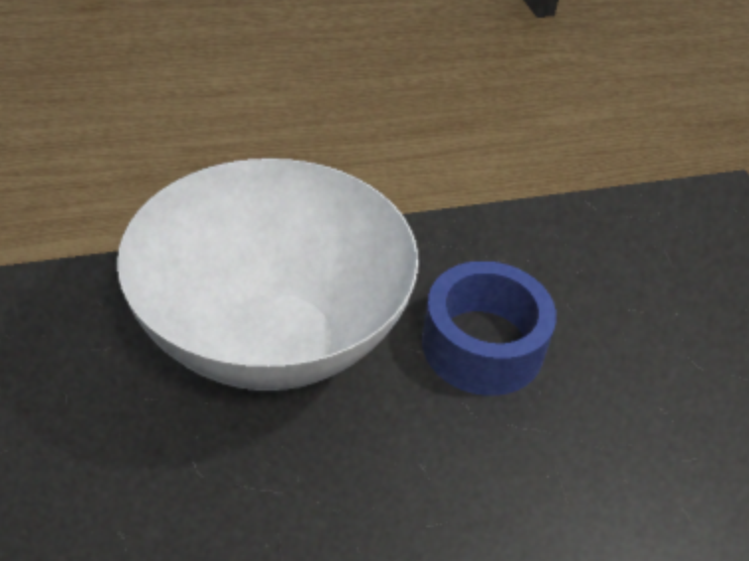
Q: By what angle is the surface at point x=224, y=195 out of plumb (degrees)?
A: 21 degrees
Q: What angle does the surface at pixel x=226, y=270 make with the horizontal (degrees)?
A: 48 degrees
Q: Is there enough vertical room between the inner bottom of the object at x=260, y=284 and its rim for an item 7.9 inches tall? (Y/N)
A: N
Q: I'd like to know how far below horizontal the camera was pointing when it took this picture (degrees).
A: 46 degrees
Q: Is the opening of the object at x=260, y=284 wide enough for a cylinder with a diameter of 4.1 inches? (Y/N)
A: Y
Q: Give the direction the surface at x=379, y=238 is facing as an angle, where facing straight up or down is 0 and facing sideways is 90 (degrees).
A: 66 degrees
